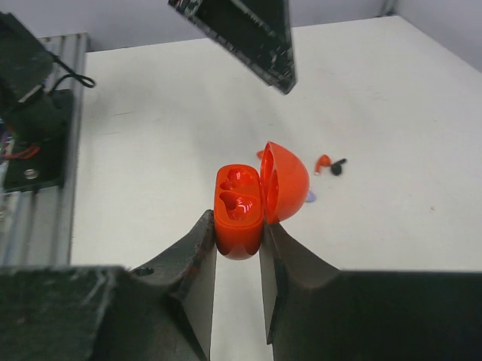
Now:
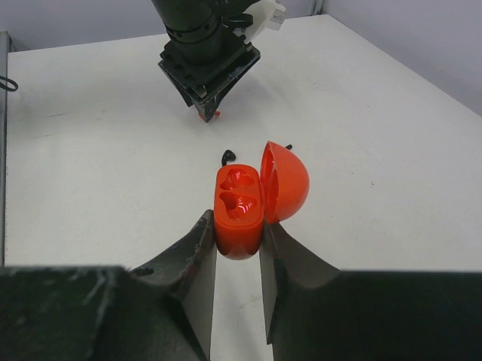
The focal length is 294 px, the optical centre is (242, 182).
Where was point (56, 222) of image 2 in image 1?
[115, 216]
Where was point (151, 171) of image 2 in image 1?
[203, 175]
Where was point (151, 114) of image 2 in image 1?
[207, 117]
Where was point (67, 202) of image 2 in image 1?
[126, 198]
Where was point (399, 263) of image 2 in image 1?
hidden
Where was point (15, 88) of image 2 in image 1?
[93, 84]
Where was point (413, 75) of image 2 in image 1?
out of view
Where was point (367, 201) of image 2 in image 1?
[424, 227]
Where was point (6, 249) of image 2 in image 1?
[73, 235]
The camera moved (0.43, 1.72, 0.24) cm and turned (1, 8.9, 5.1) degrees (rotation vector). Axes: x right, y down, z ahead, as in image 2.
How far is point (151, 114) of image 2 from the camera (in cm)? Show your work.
In image 1: (207, 117)
Lens distortion: small
Corrected for the turn = (207, 117) rotated by (-1, -8.9, -5.1) degrees = (154, 126)
Disparity in y = 126 − 114 = 12 px
Pixels from centre = 126 − 182 = -56 px
Depth = (focal length × move down − pixels from centre × move ahead) ÷ disparity = (294 × 1.72 − (-56) × 0.24) ÷ 12 = (505.68 − (-13.44)) ÷ 12 = 519.12 ÷ 12 = 43.3 cm
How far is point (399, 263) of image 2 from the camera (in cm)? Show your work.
In image 1: hidden, so can't triangulate
Estimated depth ≈ 30.8 cm
